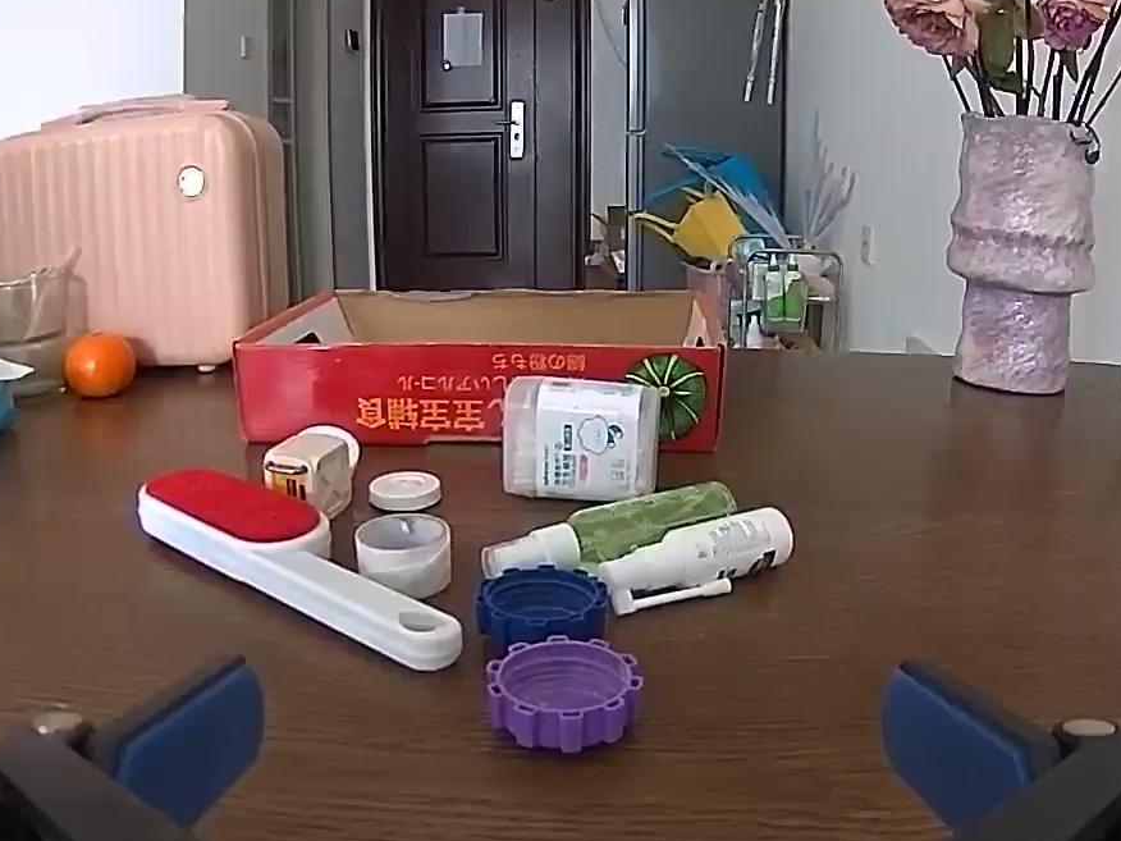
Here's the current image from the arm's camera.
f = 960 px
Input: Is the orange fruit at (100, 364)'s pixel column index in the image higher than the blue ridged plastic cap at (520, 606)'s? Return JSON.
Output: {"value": "no"}
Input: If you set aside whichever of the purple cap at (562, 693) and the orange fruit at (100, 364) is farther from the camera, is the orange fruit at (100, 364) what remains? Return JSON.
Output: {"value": "no"}
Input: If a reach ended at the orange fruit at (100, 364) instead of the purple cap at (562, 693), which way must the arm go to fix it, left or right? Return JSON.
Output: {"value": "right"}
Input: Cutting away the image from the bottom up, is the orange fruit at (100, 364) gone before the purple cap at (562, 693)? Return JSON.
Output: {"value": "no"}
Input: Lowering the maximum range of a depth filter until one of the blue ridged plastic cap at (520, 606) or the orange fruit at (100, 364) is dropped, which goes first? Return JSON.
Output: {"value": "the orange fruit"}
